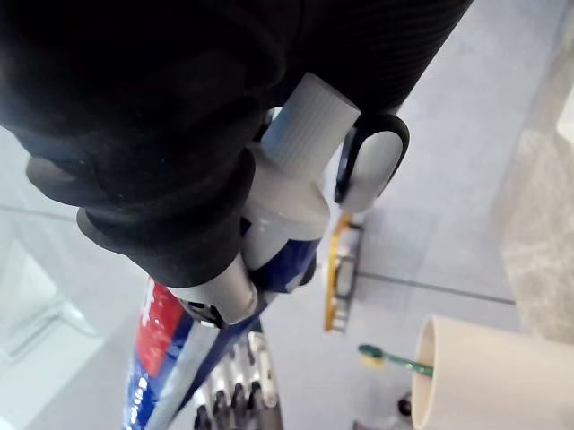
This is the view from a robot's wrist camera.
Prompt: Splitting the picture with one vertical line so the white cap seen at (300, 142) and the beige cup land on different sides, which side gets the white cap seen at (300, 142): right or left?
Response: Left

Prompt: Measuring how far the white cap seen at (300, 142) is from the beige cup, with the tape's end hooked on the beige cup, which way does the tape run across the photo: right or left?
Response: Left

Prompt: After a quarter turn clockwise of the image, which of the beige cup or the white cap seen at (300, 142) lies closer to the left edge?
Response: The beige cup

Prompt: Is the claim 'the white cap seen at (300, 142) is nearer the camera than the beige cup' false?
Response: No

